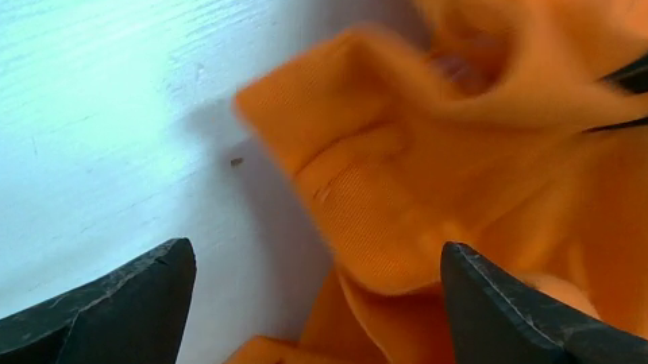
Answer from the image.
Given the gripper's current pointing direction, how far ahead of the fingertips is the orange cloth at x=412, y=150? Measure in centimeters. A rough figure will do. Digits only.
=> 7
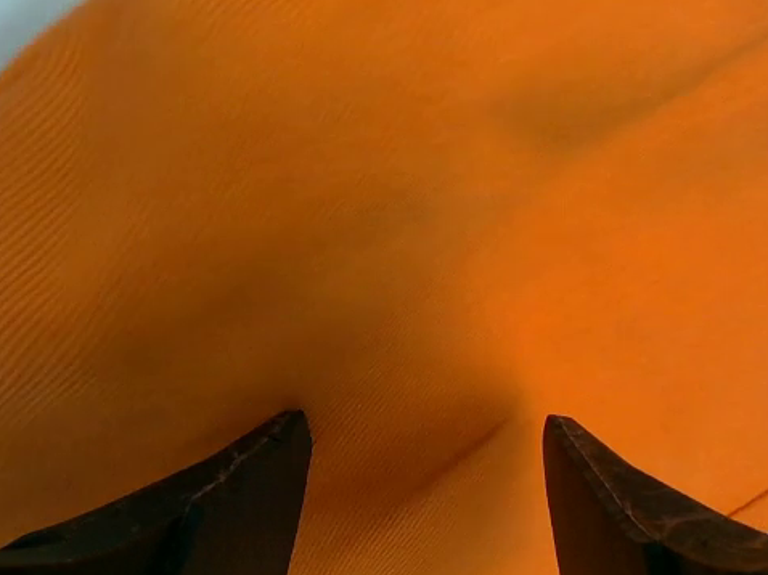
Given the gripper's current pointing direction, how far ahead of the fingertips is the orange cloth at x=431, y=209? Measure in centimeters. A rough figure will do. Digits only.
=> 3
